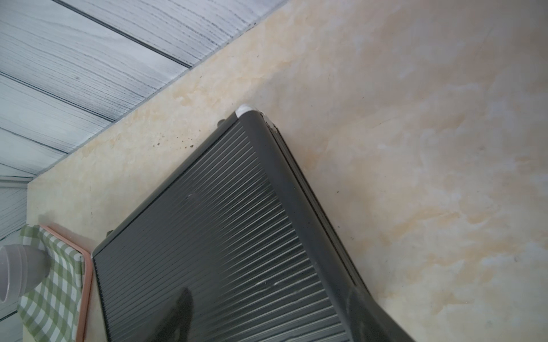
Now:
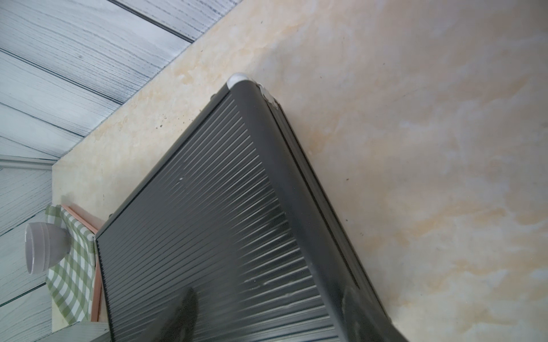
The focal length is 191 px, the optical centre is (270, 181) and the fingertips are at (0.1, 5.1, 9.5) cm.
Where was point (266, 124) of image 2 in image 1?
[271, 148]
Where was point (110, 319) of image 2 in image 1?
[109, 338]
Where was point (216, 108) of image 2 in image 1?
[225, 133]
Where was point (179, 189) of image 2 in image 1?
[188, 205]
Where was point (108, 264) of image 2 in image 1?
[107, 282]
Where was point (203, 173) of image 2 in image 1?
[214, 189]
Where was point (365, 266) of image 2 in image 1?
[356, 266]
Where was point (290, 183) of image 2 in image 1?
[295, 196]
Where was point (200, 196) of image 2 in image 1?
[211, 209]
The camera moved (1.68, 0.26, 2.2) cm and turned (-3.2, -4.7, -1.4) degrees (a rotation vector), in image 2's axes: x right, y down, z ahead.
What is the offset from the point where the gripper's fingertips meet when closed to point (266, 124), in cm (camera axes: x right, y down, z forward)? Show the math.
In image 1: (271, 148)
Lens distortion: small
Without the rotation = (271, 148) rotated by (3.2, 4.7, 1.4) degrees = (288, 137)
Disparity in x = 288 - 266 = 22 px
Pixels from centre = 288 - 270 = 18 px
Depth = (focal length * move right - pixels from centre * move ahead) / disparity = (191 * 1.68 - 18 * 2.2) / 22 = (320.88 - 39.6) / 22 = 281.28 / 22 = 12.8 cm
Right of the camera ≈ -0.3 cm
Down from the camera ≈ -3.6 cm
Offset = (right, down, depth) - fingertips = (-0.3, -3.6, 12.8) - (0.1, 5.1, 9.5) = (-0.4, -8.7, 3.3) cm
Would closing now pinch that exact spot? no
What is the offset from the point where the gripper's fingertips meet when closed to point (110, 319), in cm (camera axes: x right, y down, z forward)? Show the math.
In image 1: (109, 338)
Lens distortion: small
Without the rotation = (109, 338) rotated by (3.2, 4.7, 1.4) degrees = (137, 309)
Disparity in x = 137 - 110 = 27 px
Pixels from centre = 137 - 270 = -133 px
Depth = (focal length * move right - pixels from centre * move ahead) / disparity = (191 * 1.68 - (-133) * 2.2) / 27 = (320.88 - (-292.6)) / 27 = 613.48 / 27 = 22.7 cm
Right of the camera ≈ -19.2 cm
Down from the camera ≈ 15.2 cm
Offset = (right, down, depth) - fingertips = (-19.2, 15.2, 22.7) - (0.1, 5.1, 9.5) = (-19.3, 10.1, 13.2) cm
Would closing now pinch that exact spot? no
